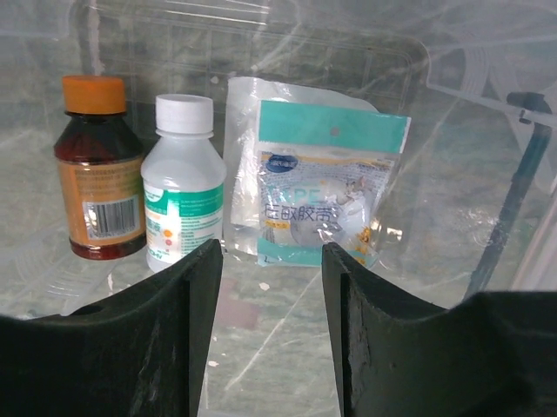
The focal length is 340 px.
(1) Starting at the orange cap @ column 90, row 95 in the picture, which direction, right or left, leads horizontally to the packet @ column 327, row 160?
Solution: right
(2) If the brown bottle @ column 97, row 151 tows the white cap @ column 183, row 113 behind it, which way is the pair heading in the image, right or left?
Solution: left
(3) When the packet @ column 327, row 160 is pulled away from the white bottle @ column 183, row 169, which side of the packet @ column 327, row 160 goes last, left or right?
Solution: left
(4) If a sideways scanning beam hits the white bottle @ column 183, row 169 after the brown bottle @ column 97, row 151, is it travelling toward the left or right?
Solution: right
(5) Which direction should the orange cap @ column 90, row 95 be nudged, right or left, to bring it sideways toward the white cap @ column 183, row 113 in the picture?
Solution: right
